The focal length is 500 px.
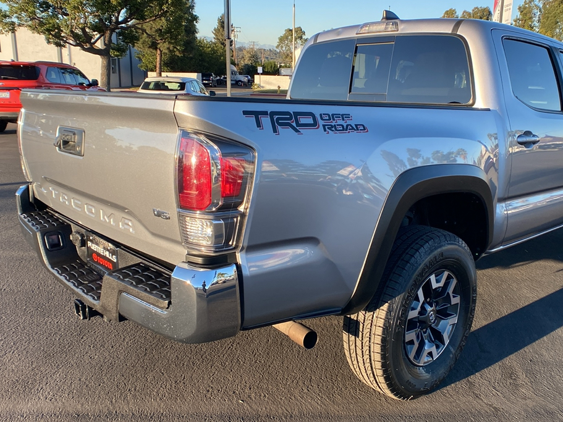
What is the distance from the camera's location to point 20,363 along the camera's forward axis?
2.98 m

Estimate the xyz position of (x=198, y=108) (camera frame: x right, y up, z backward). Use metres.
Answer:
(-0.29, 0.36, -1.81)

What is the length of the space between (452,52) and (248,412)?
2465 millimetres

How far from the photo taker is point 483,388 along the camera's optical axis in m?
2.70

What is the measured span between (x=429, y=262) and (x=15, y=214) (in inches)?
207

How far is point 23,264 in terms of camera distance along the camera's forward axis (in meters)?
4.51

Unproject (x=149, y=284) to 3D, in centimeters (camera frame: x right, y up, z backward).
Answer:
(-54, -30, -211)

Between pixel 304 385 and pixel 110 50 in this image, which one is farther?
pixel 110 50

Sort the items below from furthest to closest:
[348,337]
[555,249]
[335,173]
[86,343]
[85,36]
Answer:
1. [85,36]
2. [555,249]
3. [86,343]
4. [348,337]
5. [335,173]

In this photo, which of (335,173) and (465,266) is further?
(465,266)

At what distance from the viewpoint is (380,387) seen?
246 cm

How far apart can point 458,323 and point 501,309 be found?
110cm

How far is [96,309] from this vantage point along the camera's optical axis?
231 centimetres

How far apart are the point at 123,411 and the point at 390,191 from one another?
171cm

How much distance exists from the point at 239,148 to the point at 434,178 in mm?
1086

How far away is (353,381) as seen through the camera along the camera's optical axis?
279 centimetres

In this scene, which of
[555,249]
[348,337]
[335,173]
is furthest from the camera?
[555,249]

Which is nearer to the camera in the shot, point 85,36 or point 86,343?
point 86,343

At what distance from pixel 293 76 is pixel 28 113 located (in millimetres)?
2130

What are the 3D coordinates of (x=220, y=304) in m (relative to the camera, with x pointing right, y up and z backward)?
(-0.22, -0.35, -1.88)

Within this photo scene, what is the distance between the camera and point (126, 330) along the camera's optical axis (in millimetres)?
3363

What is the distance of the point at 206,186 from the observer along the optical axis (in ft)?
6.06

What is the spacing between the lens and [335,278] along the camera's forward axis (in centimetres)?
215
